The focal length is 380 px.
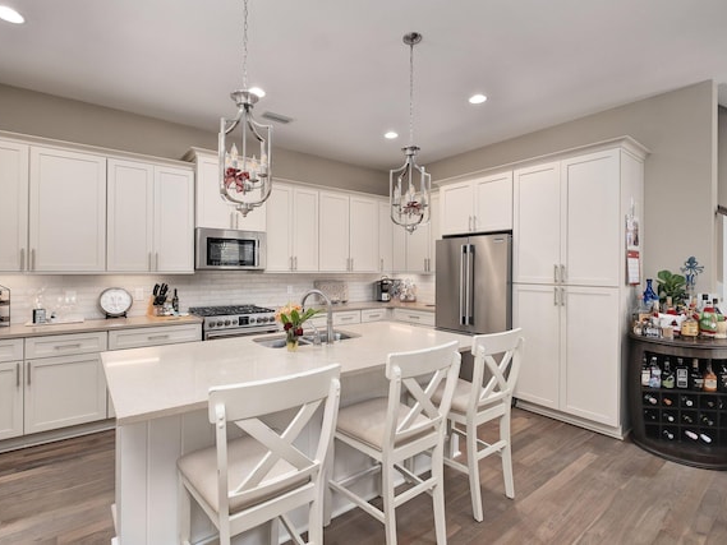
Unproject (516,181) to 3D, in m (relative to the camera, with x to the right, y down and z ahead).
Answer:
(1.51, -0.90, 3.83)

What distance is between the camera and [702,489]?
8.14 ft

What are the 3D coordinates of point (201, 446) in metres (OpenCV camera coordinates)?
(-0.73, 0.78, 1.67)

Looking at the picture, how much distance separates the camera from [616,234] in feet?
10.4

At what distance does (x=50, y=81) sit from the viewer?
298 cm

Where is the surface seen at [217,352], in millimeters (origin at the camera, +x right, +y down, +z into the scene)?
(-822, 453, 2109)

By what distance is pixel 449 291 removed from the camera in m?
4.29

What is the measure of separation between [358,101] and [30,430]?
148 inches

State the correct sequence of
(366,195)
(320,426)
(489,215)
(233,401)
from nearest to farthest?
(233,401) < (320,426) < (489,215) < (366,195)

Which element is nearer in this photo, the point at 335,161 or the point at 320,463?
the point at 320,463

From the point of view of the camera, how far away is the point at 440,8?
225cm

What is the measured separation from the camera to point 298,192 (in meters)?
4.57

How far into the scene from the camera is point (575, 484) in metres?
2.49

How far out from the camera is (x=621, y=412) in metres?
3.22

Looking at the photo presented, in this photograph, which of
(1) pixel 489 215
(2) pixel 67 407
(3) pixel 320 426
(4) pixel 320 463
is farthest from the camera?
(1) pixel 489 215

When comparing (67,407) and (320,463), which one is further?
(67,407)

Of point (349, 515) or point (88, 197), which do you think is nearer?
point (349, 515)

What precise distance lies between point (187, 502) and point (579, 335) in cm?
322

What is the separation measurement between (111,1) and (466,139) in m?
3.60

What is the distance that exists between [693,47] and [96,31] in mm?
3992

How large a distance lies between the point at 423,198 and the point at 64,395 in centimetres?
313

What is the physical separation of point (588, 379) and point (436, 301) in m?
1.66

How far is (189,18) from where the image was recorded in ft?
7.52
